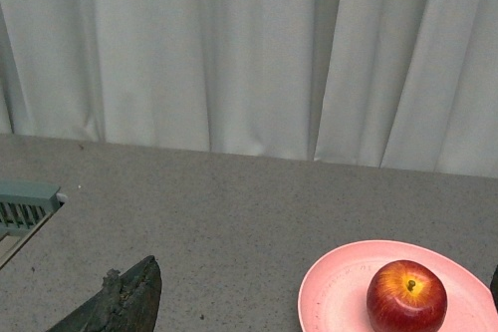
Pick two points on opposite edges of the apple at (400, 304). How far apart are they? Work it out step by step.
Physical span ≈ 7.7 cm
Edge pixels: (367, 304), (446, 304)
Span in pixels = 446 − 367 = 79 px
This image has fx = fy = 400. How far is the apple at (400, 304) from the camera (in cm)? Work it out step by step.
Depth = focal length × physical span / span in pixels = 400 × 7.7 / 79 = 39.0 cm
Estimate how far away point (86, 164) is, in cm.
70.5
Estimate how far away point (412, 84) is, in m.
0.648
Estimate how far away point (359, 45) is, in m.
0.627
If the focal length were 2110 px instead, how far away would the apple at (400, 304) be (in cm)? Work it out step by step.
Depth = focal length × physical span / span in pixels = 2110 × 7.7 / 79 = 205.7 cm
